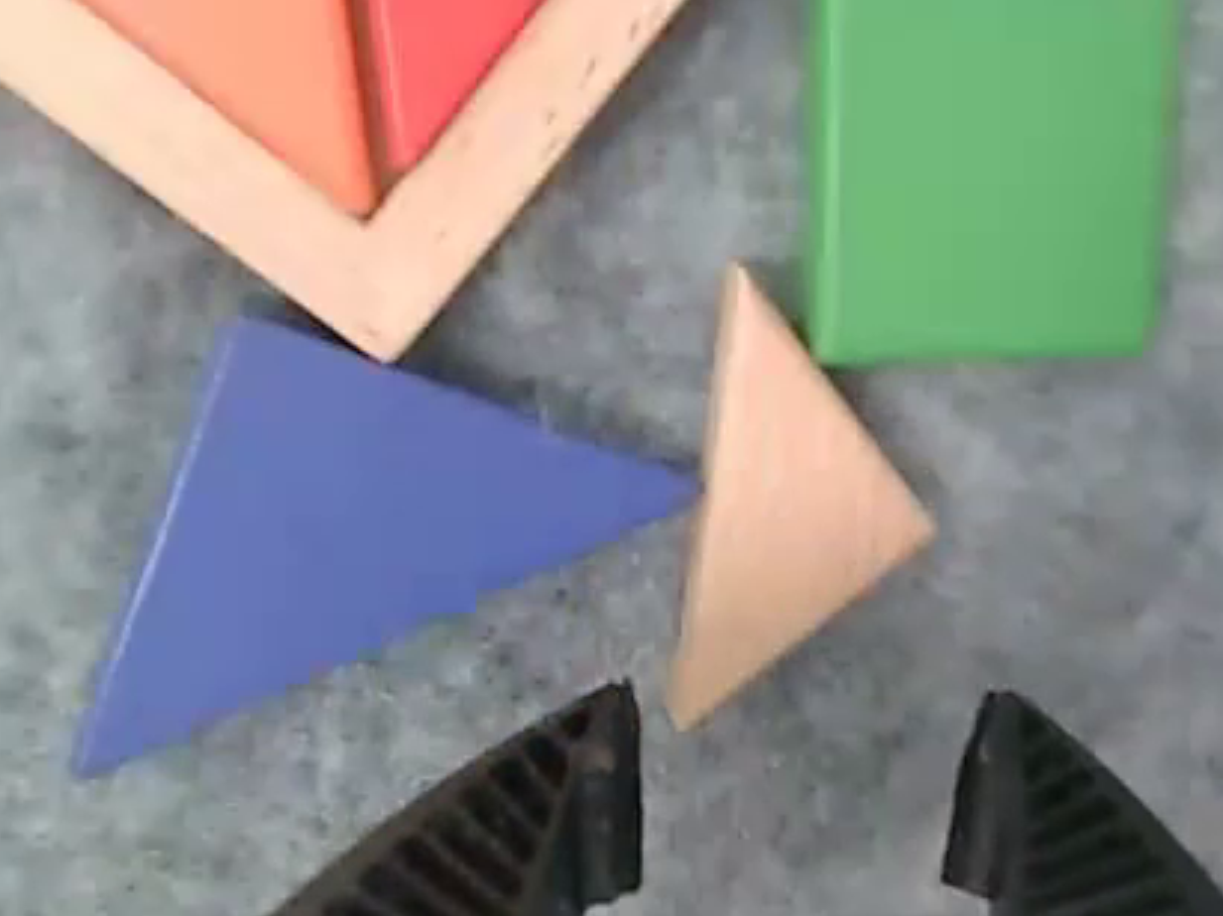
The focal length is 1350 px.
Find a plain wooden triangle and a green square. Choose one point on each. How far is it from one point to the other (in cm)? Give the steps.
Plain wooden triangle: at (775, 501), depth: about 14.1 cm
Green square: at (992, 168), depth: about 13.3 cm
Gap in the image plane: about 3.9 cm
Depth gap = 14.1 - 13.3 = 0.8 cm
Distance = sqrt(gap in the image plane^2 + depth gap^2) = sqrt(3.9^2 + 0.8^2) = 4.0 cm
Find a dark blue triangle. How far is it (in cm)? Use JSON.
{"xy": [361, 533], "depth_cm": 13.3}
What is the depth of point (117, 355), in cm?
13.1
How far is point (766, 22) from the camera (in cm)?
13.4
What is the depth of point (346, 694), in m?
0.146
